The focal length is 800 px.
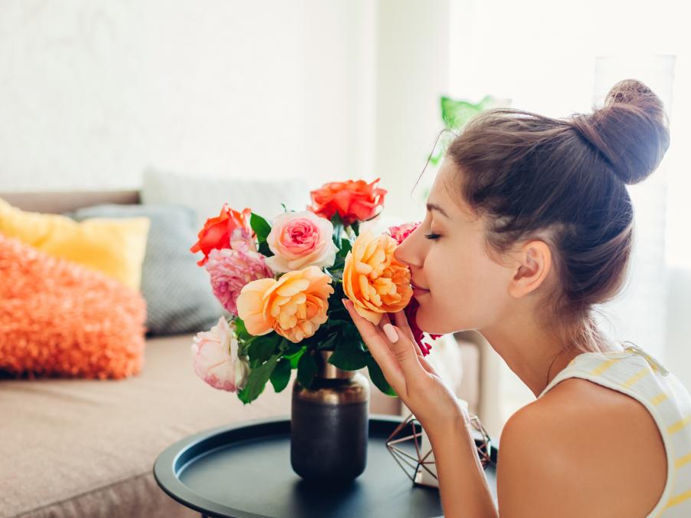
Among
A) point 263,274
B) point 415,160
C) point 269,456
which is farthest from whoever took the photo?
point 415,160

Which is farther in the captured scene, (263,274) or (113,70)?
(113,70)

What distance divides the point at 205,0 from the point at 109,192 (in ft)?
3.42

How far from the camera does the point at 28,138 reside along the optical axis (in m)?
2.64

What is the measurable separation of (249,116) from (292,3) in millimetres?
600

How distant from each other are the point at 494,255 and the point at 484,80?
2863mm

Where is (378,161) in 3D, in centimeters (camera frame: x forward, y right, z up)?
(419, 18, 51)

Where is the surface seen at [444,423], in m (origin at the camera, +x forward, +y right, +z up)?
(1.06, 0.13, -0.22)

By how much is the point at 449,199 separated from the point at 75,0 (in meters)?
2.10

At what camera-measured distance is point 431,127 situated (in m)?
3.98

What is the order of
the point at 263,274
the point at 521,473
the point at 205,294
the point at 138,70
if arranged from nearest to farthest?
the point at 521,473
the point at 263,274
the point at 205,294
the point at 138,70

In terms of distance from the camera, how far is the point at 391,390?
45.4 inches

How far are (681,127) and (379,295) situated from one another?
2.59 meters

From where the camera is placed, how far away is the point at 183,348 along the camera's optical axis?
7.63ft

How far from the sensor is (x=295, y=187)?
2.89 metres

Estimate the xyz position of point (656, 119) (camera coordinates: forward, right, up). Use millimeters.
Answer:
(1036, 409, 184)

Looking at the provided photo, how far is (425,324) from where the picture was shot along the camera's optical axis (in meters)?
1.12

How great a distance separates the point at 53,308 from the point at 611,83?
6.01 feet

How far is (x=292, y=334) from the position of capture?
3.44 feet

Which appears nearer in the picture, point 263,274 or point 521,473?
point 521,473

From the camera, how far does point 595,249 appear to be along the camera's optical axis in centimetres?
103

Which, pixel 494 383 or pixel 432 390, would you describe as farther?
pixel 494 383

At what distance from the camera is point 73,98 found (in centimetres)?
275
